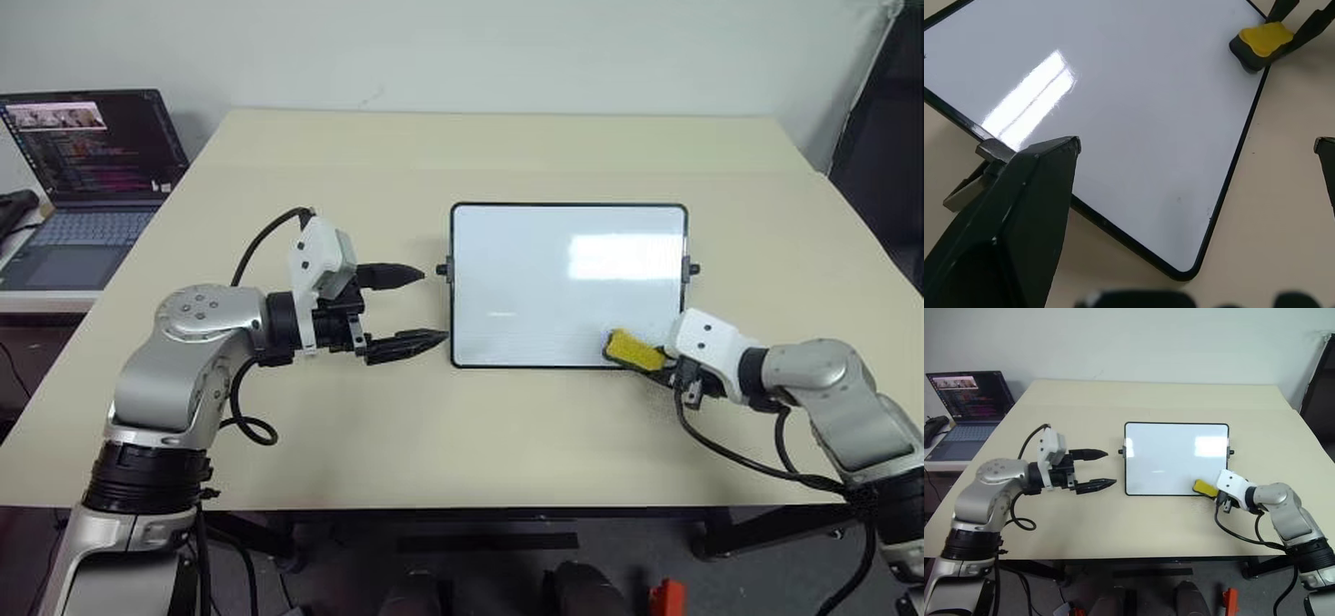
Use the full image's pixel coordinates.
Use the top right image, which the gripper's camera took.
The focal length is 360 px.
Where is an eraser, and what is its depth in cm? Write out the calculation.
Pixel: (1265, 44)
Opposite edges: (1247, 28), (1276, 57)
Size in the image = √((1276 − 1247)² + (57 − 28)²) = 41 px
True size ≈ 3.6 cm
Distance = focal length × true size ÷ size in the image = 360 × 3.6 ÷ 41 = 31.6 cm
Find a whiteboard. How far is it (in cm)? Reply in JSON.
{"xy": [1107, 72], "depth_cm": 22.9}
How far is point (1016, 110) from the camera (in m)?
0.187
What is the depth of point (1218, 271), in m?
0.209
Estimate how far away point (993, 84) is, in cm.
18.5
